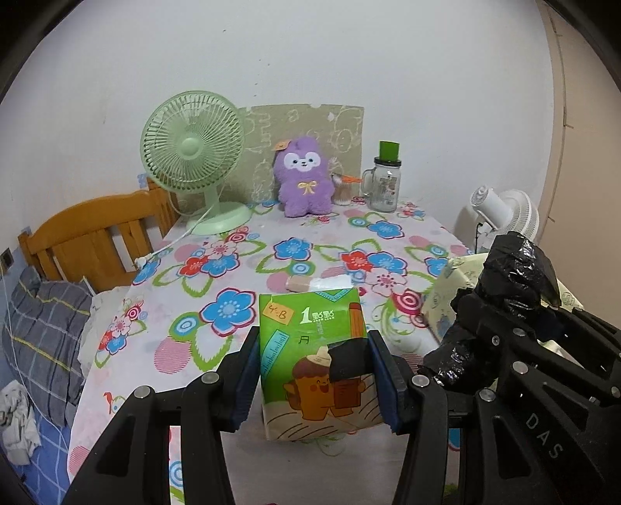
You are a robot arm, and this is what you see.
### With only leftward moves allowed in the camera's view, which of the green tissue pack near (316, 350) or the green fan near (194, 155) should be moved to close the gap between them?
the green tissue pack

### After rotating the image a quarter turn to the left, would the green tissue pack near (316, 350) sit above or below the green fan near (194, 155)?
above

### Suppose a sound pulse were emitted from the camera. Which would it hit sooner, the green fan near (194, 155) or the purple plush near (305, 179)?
the green fan

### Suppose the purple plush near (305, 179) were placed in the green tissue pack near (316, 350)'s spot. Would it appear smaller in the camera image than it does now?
no

